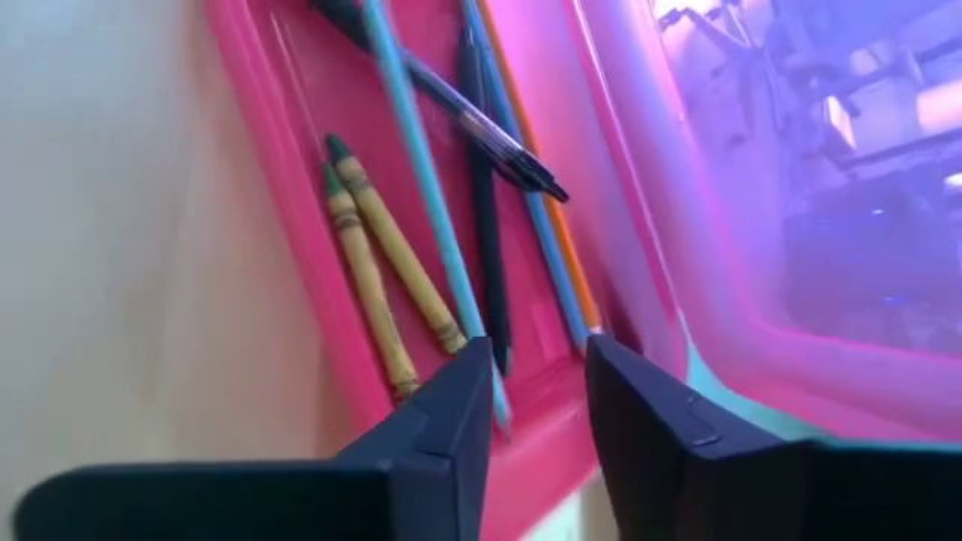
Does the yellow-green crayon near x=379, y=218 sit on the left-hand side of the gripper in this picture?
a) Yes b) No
a
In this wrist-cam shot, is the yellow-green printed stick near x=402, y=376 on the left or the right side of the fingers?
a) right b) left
b
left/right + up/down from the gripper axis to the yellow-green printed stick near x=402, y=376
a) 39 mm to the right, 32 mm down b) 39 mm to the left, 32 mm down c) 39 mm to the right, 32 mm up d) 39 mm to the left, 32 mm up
b
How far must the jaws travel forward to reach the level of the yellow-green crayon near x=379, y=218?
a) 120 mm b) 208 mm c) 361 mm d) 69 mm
d
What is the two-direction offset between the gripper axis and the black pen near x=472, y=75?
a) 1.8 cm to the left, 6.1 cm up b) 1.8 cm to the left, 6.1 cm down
a
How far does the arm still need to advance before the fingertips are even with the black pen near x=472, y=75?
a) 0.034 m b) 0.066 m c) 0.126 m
c
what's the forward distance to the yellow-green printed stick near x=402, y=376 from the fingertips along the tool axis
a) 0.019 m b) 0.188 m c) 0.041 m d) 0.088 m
c
